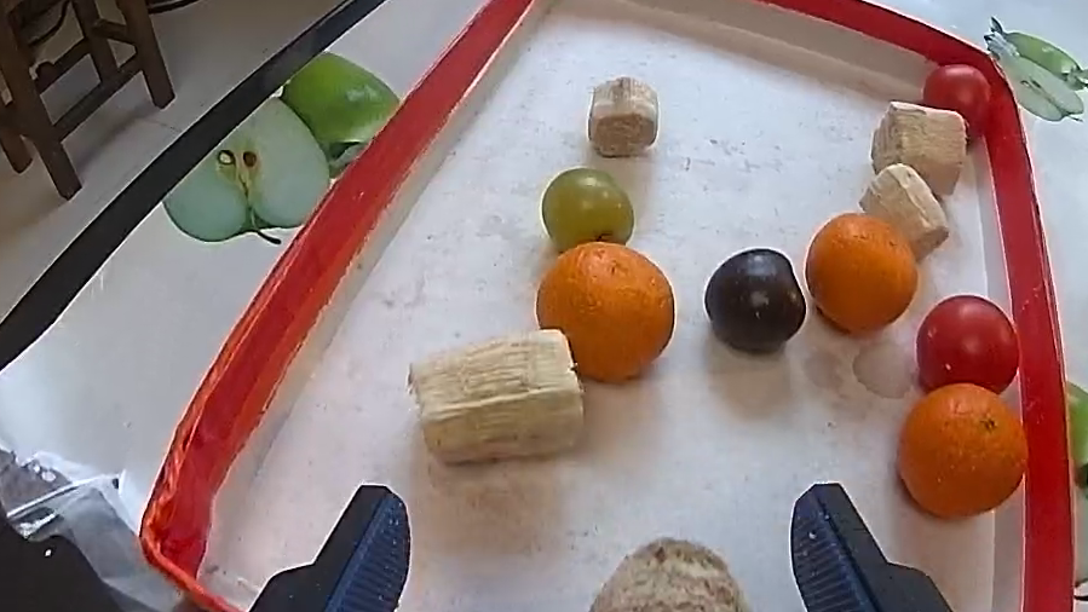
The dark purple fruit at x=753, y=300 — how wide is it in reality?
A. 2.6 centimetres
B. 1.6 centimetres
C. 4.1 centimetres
A
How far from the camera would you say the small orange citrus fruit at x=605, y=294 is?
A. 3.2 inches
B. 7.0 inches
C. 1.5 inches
B
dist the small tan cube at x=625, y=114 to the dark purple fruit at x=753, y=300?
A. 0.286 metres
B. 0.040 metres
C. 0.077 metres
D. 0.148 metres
C
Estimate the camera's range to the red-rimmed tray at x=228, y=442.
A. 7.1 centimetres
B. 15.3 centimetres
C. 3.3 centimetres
B
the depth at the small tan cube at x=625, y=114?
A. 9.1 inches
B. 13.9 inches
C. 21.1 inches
A
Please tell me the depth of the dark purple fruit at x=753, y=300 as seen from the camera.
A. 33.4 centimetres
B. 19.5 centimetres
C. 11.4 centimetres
B
